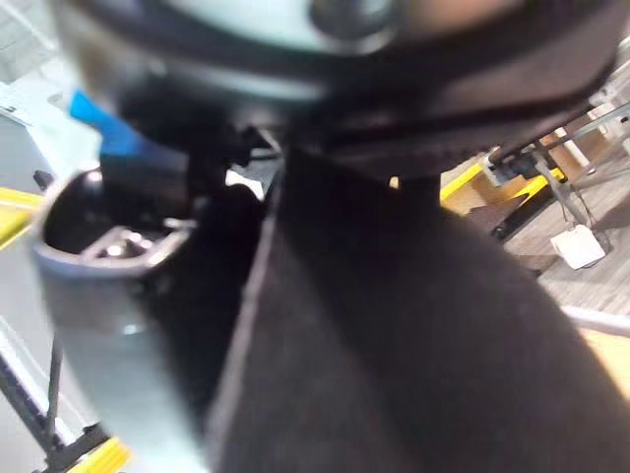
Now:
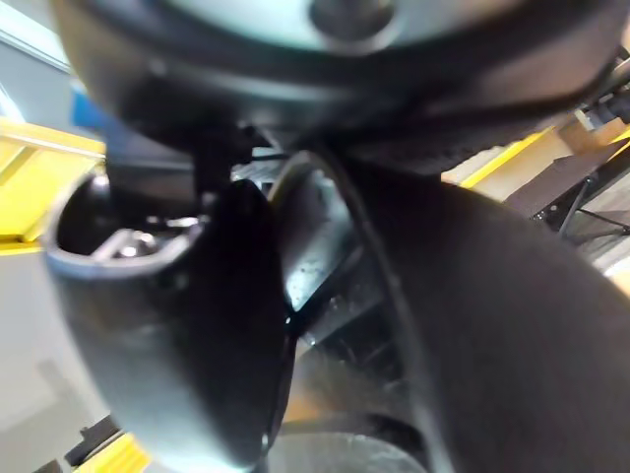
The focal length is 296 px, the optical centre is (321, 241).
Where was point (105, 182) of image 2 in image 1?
moved
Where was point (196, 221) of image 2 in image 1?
moved
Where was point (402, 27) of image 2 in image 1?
moved
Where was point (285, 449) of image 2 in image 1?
out of view
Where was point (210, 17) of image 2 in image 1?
moved
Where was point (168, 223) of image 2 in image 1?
moved
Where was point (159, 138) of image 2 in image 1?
on the gripper
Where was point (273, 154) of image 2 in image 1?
moved
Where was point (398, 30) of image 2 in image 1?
moved
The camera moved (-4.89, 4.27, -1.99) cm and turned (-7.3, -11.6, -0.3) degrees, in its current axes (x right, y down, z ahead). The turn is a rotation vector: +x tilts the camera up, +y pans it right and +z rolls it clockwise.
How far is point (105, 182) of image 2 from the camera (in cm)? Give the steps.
Match in image 1: it moved, so can't triangulate
Depth ~ 4.3 cm
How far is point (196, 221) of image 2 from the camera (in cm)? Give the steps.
Match in image 1: it moved, so can't triangulate
Depth ~ 4.3 cm
